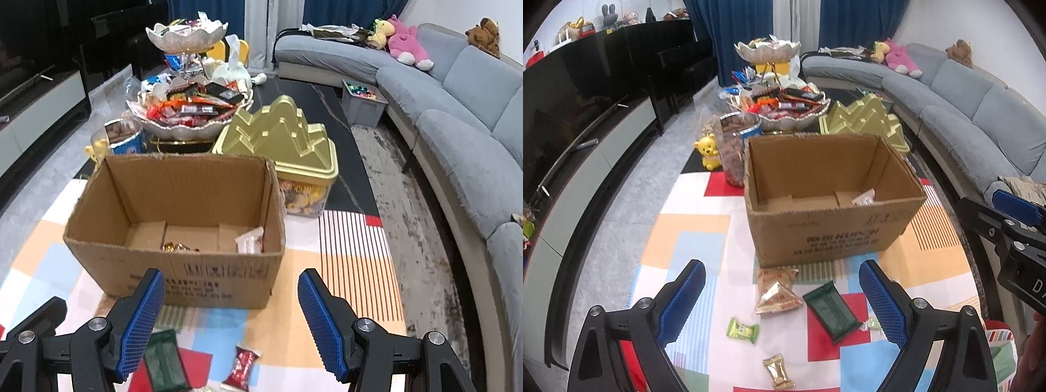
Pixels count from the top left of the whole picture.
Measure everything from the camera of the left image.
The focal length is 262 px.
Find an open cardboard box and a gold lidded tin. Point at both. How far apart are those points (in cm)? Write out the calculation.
Open cardboard box: pixel (181, 287), depth ≈ 29.0 cm
Gold lidded tin: pixel (283, 142), depth ≈ 38.8 cm
Gap across the image ≈ 23.6 cm
Depth gap = 38.8 - 29.0 = 9.8 cm
Distance = √(gap across the image² + depth gap²) = √(23.6² + 9.8²) = 25.6 cm
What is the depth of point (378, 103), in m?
1.390
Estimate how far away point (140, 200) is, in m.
0.394
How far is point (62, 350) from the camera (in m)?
0.066
